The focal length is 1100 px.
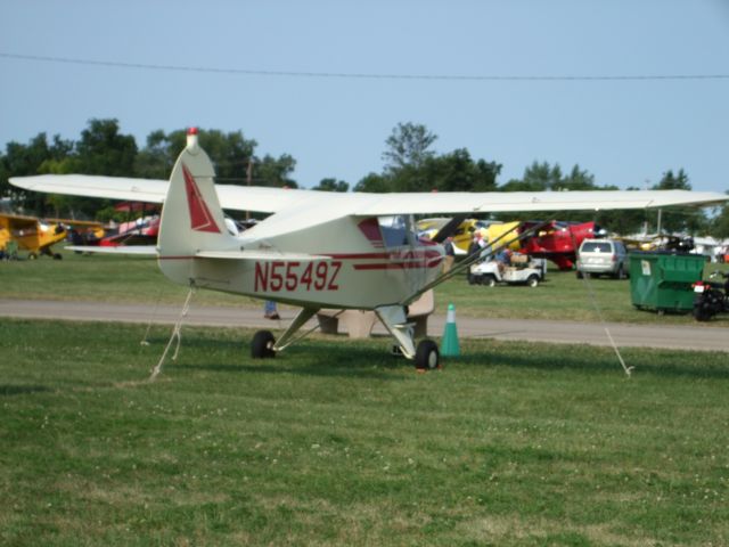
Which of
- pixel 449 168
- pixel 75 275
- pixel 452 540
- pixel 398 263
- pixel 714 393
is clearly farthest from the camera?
pixel 449 168

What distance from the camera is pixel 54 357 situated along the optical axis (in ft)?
53.4

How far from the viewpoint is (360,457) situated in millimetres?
9539

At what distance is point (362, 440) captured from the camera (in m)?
10.3

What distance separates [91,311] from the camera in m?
26.1

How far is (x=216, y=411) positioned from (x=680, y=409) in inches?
213

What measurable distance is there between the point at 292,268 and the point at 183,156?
222 centimetres

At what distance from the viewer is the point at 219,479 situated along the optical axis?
864cm

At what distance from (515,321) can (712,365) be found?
884 cm

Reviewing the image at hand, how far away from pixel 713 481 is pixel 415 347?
8497 millimetres

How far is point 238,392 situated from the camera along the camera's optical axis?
13.4 meters

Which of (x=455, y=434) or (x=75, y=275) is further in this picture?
(x=75, y=275)

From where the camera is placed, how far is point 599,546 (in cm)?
709

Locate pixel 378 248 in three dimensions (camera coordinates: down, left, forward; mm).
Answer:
(-371, -216, 16641)

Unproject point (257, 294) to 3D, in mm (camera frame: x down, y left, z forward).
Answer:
(281, 1421, 14641)

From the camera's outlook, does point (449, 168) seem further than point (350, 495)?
Yes

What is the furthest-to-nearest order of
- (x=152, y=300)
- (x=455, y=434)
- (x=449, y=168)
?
(x=449, y=168) > (x=152, y=300) > (x=455, y=434)

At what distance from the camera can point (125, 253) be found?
13.7 m

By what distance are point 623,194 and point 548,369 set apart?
9.64ft

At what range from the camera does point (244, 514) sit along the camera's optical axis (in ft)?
25.1

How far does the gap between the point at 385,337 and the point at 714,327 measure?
30.8 feet

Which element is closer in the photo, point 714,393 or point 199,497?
point 199,497

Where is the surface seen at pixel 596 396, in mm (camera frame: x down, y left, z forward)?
(1545, -2926, 13852)
